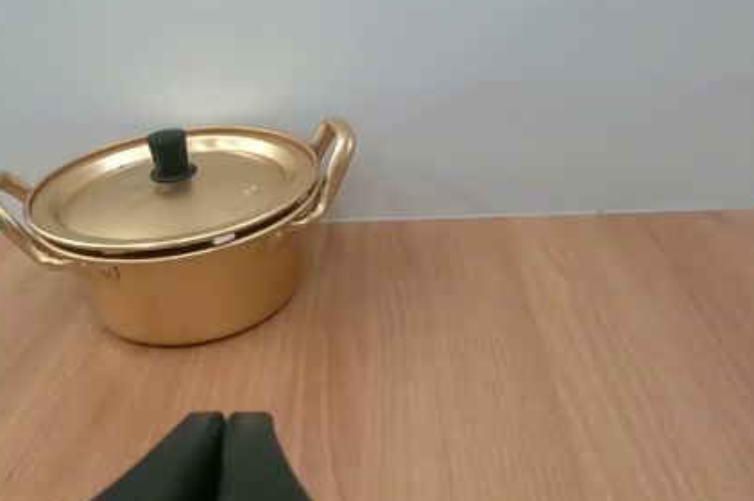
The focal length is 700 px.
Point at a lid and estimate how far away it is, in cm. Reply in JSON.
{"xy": [174, 186], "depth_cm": 39.5}
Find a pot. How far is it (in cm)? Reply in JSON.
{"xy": [178, 226], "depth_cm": 34.8}
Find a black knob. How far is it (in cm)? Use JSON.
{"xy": [167, 142], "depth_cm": 38.5}
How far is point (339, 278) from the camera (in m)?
0.432
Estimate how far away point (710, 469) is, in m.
0.277
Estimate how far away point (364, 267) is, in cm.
44.0
